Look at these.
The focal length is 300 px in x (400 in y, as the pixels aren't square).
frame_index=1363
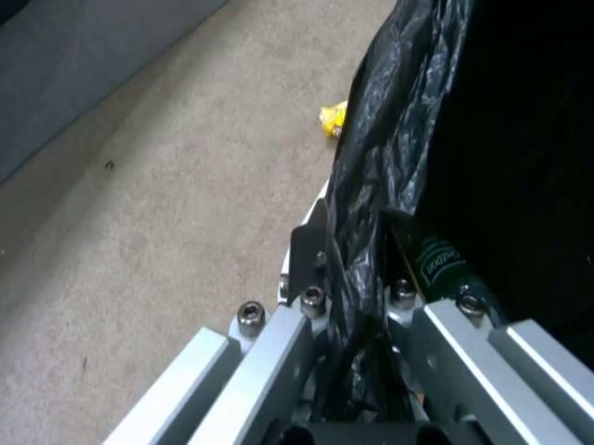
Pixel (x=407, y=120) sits 11.7 centimeters from the camera.
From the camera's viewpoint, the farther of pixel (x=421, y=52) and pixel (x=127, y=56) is pixel (x=127, y=56).
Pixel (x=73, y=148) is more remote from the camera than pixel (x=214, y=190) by 7.9 centimeters.
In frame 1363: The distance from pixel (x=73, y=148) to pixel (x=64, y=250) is 16.5 centimeters.
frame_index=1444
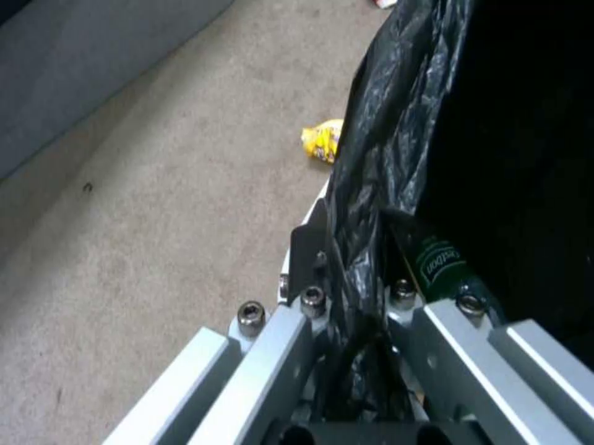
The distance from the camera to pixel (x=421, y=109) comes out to 10.7 centimeters.
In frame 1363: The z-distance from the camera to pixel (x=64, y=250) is 49.3 centimeters.
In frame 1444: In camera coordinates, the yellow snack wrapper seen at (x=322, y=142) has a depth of 47.7 centimeters.
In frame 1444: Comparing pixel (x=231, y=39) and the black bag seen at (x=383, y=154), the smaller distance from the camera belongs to the black bag seen at (x=383, y=154).
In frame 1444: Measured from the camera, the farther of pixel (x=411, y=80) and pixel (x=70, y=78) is pixel (x=70, y=78).
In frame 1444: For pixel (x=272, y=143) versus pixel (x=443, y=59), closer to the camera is pixel (x=443, y=59).
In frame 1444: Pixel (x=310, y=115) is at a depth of 53.6 centimeters.
